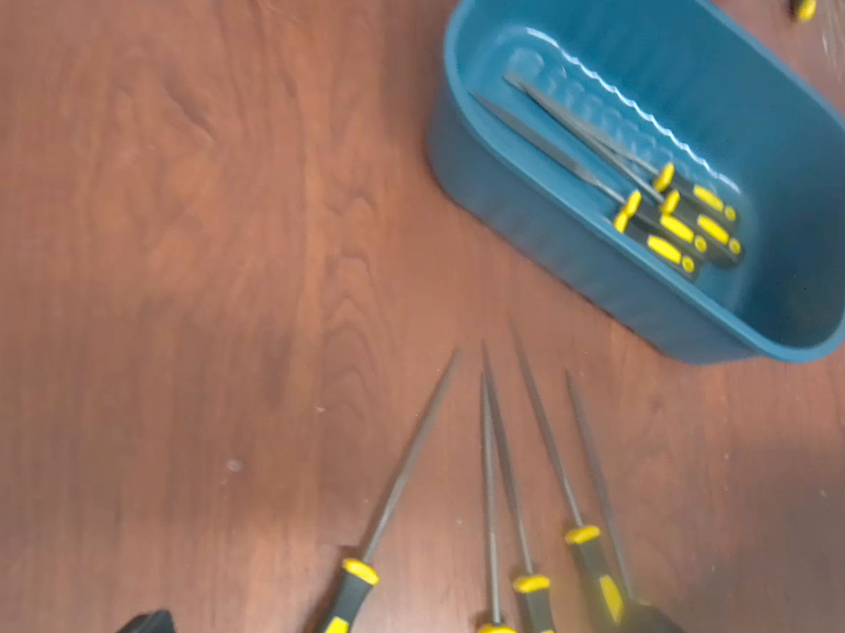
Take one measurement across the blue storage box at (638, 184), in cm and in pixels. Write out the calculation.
True size ≈ 17.1 cm
Opposite edges: (565, 280), (751, 38)
Apparent size = √((751 - 565)² + (280 - 38)²) = 305 px
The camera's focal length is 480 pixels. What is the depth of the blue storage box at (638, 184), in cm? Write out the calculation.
Depth = focal length × true size / apparent size = 480 × 17.1 / 305 = 26.9 cm
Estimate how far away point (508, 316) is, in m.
0.268
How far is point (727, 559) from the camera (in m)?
0.273
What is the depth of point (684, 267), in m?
0.295
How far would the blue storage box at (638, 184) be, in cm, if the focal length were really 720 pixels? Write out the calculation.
Depth = focal length × true size / apparent size = 720 × 17.1 / 305 = 40.4 cm
